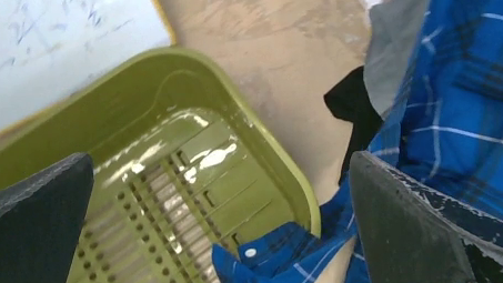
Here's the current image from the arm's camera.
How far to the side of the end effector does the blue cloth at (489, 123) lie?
25.8 cm right
